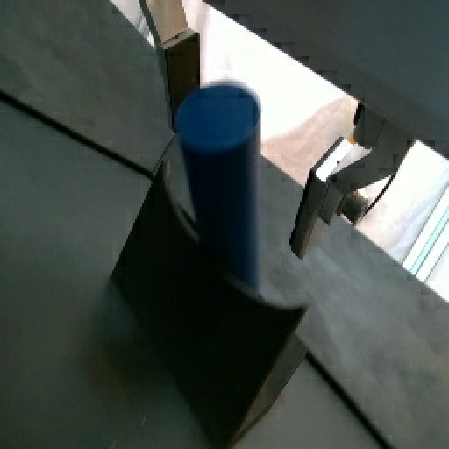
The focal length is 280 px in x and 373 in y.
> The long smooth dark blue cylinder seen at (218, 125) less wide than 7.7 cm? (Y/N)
Y
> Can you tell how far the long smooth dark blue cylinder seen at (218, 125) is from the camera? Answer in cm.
about 12.4 cm
